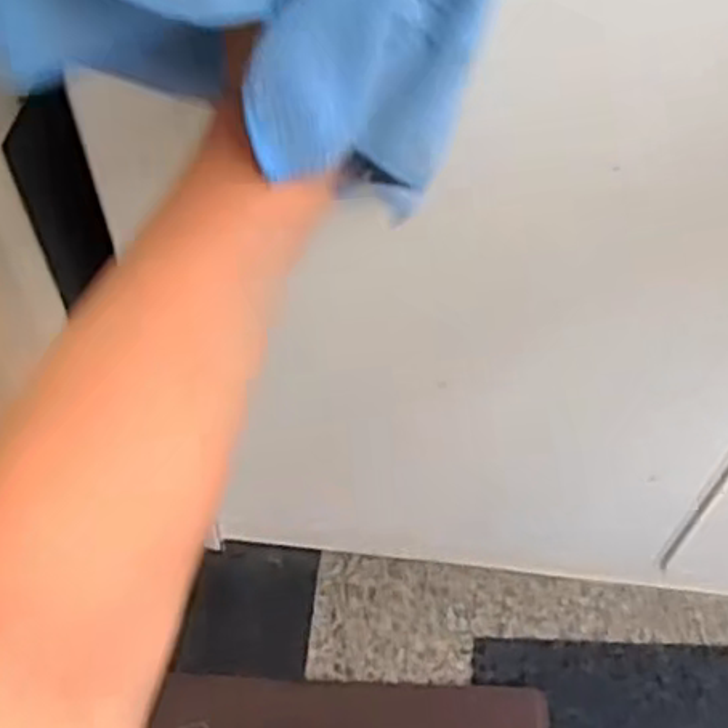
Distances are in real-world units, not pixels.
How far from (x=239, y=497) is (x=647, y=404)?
0.38 metres

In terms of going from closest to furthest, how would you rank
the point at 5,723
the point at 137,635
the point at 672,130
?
the point at 5,723 → the point at 137,635 → the point at 672,130

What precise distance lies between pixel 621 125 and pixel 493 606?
43.6cm

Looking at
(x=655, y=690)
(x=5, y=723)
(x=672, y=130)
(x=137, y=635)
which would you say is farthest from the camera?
(x=655, y=690)

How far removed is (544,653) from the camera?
2.754ft

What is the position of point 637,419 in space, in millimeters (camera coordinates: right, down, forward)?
(235, 44, 817)

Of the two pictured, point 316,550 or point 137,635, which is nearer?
point 137,635

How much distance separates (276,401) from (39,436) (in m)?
0.61

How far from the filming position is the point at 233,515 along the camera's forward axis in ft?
2.91

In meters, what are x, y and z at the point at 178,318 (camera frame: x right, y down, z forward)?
(-0.060, -0.016, 0.298)

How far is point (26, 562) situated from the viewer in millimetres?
259

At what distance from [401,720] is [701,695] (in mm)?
252

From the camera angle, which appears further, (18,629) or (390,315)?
(390,315)

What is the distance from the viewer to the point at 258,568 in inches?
34.61

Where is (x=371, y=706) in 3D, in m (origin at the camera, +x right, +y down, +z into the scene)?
(0.005, 0.273, 0.813)

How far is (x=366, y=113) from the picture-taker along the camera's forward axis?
301 mm

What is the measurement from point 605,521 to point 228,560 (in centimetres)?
33.9

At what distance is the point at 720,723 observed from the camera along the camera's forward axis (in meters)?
0.81

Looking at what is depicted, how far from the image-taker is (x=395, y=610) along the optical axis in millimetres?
868

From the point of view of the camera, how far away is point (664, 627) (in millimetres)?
853

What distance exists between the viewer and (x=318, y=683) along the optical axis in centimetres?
81.7

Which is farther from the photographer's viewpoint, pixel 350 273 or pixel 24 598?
pixel 350 273

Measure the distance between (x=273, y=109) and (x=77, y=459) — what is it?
12.2 centimetres
